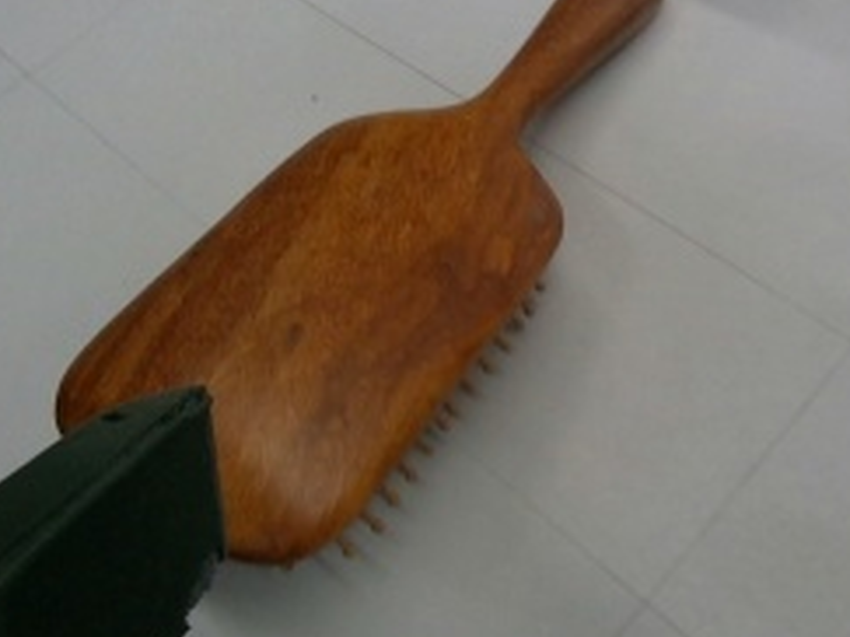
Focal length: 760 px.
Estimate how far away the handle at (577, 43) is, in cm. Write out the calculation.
Physical size ≈ 2.4 cm
Opposite edges: (548, 14), (597, 64)
Apparent size = √((597 - 548)² + (64 - 14)²) = 70 px
Distance from the camera = focal length × physical size / apparent size = 760 × 2.4 / 70 = 26.1 cm
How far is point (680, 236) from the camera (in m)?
0.231
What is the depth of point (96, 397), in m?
0.170
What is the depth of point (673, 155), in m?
0.244
